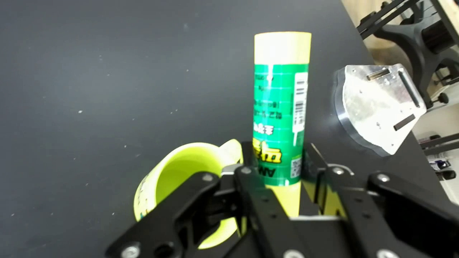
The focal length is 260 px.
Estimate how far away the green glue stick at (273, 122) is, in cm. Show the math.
Actual span ≈ 3.1 cm
Opposite edges: (253, 122), (304, 124)
Span in pixels = sqrt((304 - 253)^2 + (124 - 122)^2) = 51 px
Depth = focal length * actual span / span in pixels = 260 * 3.1 / 51 = 15.8 cm
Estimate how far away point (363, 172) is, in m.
0.467
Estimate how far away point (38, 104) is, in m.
0.266
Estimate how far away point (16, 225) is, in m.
0.229
